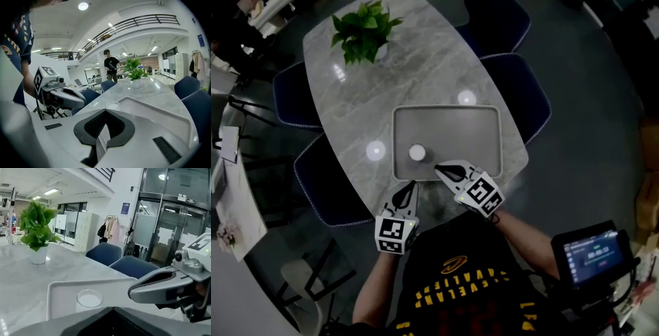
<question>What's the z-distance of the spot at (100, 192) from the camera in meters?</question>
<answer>3.65</answer>
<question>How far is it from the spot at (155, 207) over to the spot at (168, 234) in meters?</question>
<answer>1.11</answer>
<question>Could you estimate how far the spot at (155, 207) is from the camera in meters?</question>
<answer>3.27</answer>
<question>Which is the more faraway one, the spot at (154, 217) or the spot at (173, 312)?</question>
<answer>spot at (154, 217)</answer>
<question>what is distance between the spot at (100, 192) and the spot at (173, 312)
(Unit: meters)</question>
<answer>4.31</answer>
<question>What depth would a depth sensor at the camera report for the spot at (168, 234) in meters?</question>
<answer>3.12</answer>
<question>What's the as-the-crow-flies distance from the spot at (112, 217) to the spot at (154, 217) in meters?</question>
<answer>1.58</answer>
